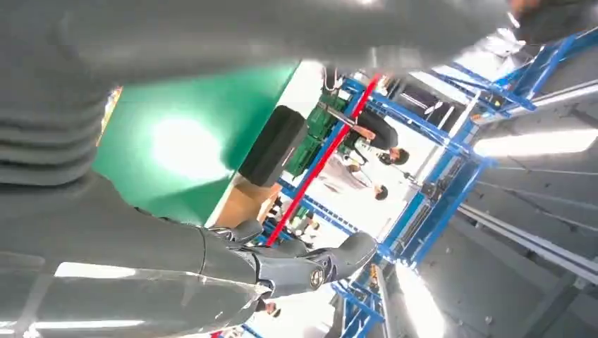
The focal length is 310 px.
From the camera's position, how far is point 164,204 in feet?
2.188

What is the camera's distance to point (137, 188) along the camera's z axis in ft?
1.763

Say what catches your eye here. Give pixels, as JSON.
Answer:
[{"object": "black case", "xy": [271, 144]}]

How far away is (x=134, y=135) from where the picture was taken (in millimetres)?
450
